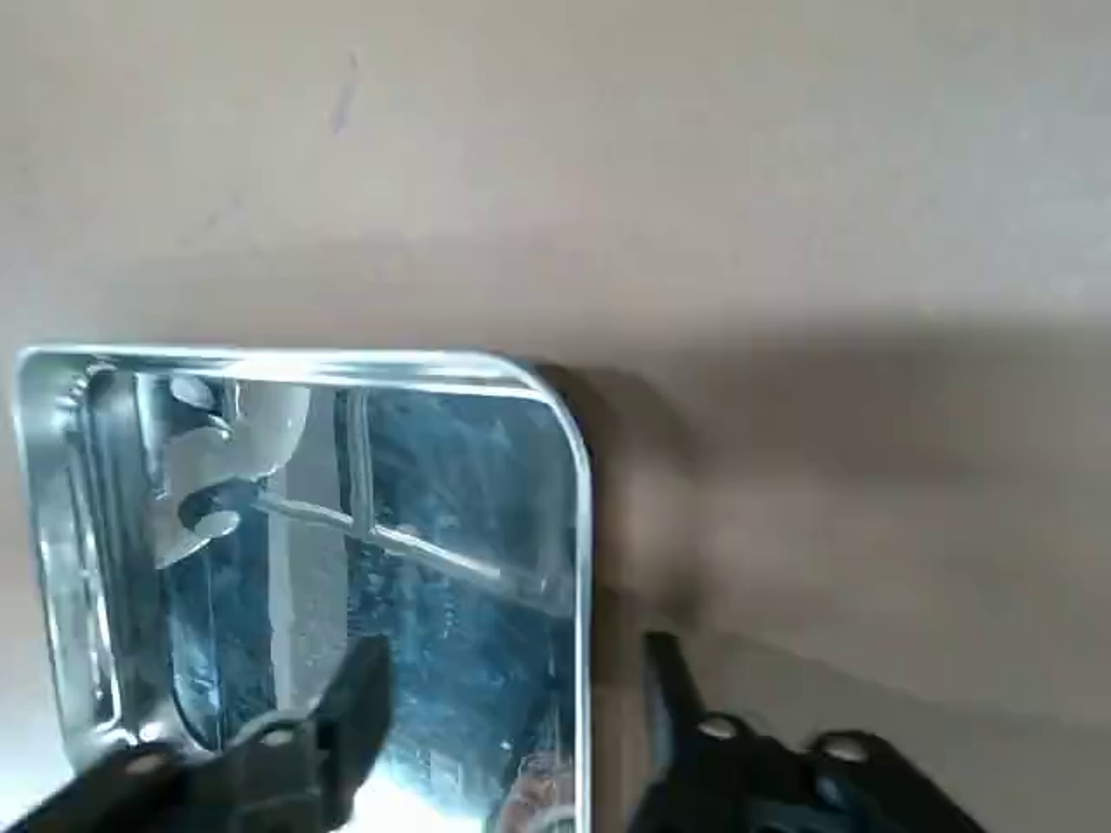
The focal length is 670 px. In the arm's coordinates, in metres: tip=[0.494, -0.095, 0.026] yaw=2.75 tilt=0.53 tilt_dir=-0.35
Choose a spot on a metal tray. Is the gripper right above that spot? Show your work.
Metal tray: pixel (245, 511)
Going straight down, the gripper lands at: (570, 617)
Error right in the image ≈ -0.134 m
Error up in the image ≈ 0.012 m
Image right, in the arm's axes = (cos(yaw), sin(yaw)) = (cos(2.75), sin(2.75)) = (-0.924, 0.382)
Image up, in the arm's axes = (-sin(yaw), cos(yaw)) = (-0.382, -0.924)
Move = error right * image right + error up * image up = -0.134 * (-0.924, 0.382) + 0.012 * (-0.382, -0.924) = (0.119, -0.062) m
Target = tip + move = (0.494, -0.095) + (0.119, -0.062) = (0.613, -0.157) m
Distance to move = sqrt(0.119^2 + (-0.062)^2) = 0.134 m
Lined up (within 0.02 m)? 0.134 >= 0.02, so no
